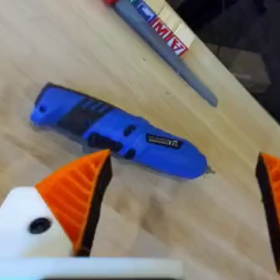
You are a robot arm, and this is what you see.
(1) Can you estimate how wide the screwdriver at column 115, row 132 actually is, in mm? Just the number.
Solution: 45
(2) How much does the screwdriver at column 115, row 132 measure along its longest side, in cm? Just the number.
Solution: 20.1
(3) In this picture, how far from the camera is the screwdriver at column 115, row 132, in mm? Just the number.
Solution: 301
